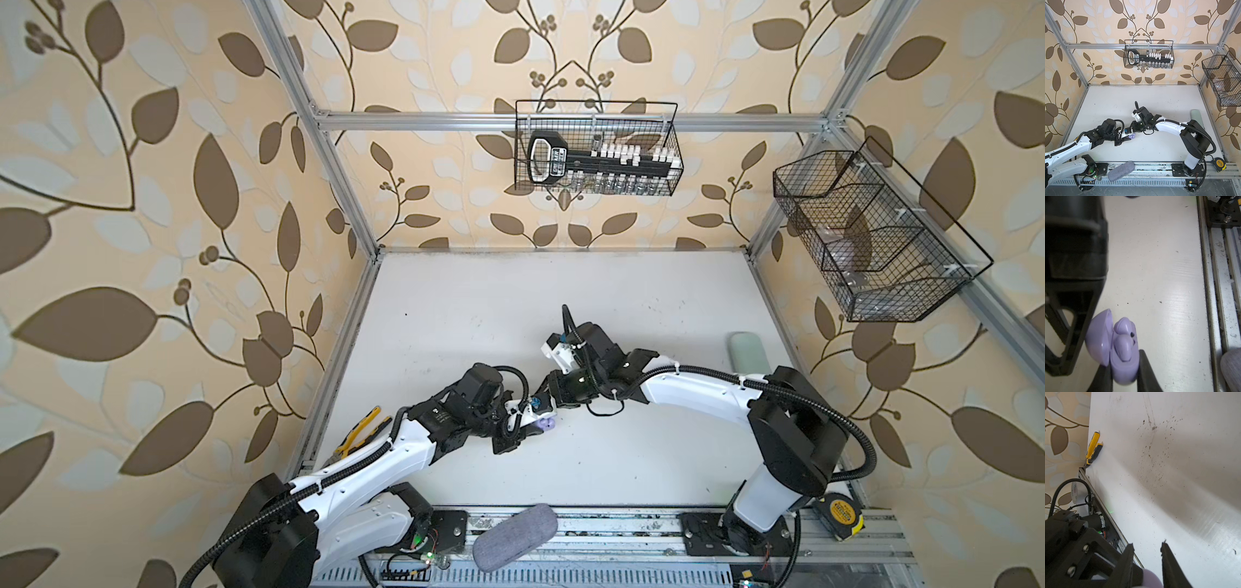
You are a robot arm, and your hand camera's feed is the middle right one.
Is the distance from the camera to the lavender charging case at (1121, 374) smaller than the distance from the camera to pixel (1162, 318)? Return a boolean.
True
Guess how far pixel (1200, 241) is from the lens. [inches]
Somewhere near 10.7 in.
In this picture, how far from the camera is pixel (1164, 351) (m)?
Depth: 0.182 m.
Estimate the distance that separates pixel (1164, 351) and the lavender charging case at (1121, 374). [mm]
About 129 mm apart.
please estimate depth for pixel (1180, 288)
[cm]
22.3 cm, roughly.
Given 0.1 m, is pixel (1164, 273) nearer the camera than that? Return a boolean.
False
